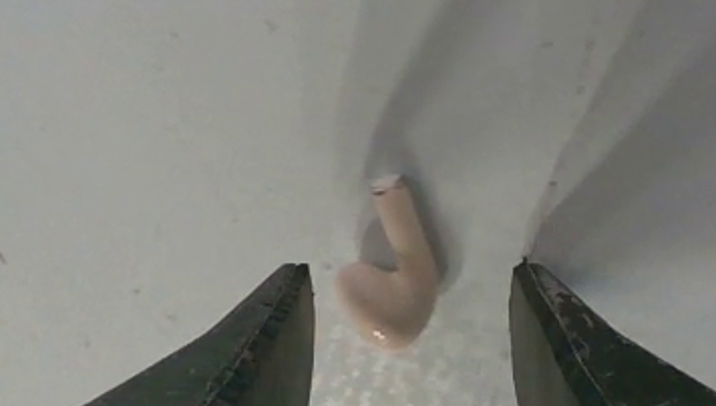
Query: Quick one: the surface at [258, 91] or the surface at [43, 230], which is farther out from the camera?
Result: The surface at [43, 230].
Query: which one is more distant the surface at [405, 75] or the surface at [192, 99]
Result: The surface at [192, 99].
Query: Can you tell how far the surface at [143, 294] is from the camera, in centimetres?
Result: 19.4 cm.
Query: Estimate the distance that separates the surface at [678, 85] and the surface at [143, 294]. Answer in centimetres.
Result: 12.3 cm.
Query: camera to the surface at [678, 85] distance pls
Answer in centimetres.
Result: 12.2 cm.
Query: What's the spatial distance between the surface at [616, 214] and the surface at [258, 91], in centimetres?
Result: 6.5 cm.
Query: Checking: how far is the surface at [616, 214] from my camera right now, in centimetres?
Result: 13.6 cm.
